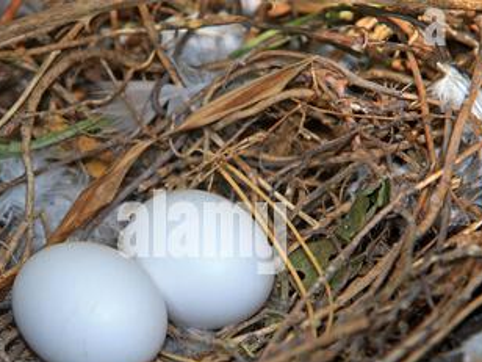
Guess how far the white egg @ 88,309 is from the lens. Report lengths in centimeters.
29.7 centimeters
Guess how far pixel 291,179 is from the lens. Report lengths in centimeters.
33.7 centimeters
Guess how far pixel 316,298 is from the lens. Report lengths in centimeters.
32.4 centimeters
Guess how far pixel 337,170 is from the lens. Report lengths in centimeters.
33.9 centimeters
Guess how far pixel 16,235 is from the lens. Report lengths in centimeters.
33.7 centimeters
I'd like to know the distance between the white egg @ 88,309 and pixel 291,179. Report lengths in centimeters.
7.2 centimeters
